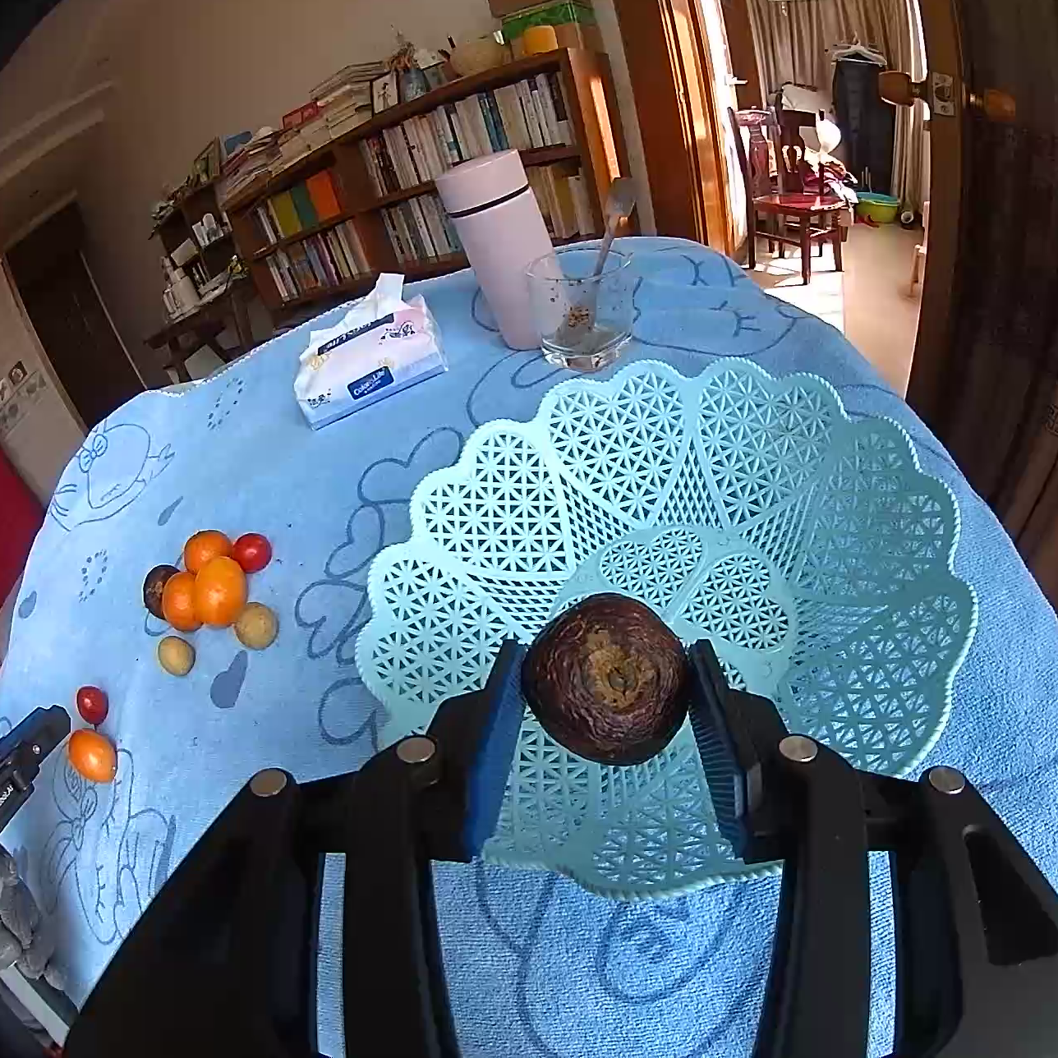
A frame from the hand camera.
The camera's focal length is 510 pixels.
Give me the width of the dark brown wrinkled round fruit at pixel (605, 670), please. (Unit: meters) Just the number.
0.040
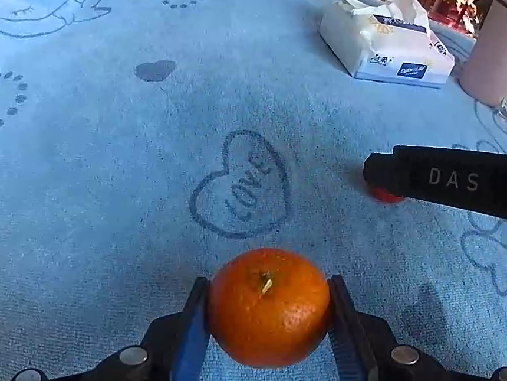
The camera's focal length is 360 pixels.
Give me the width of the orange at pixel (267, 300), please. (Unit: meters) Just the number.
0.036
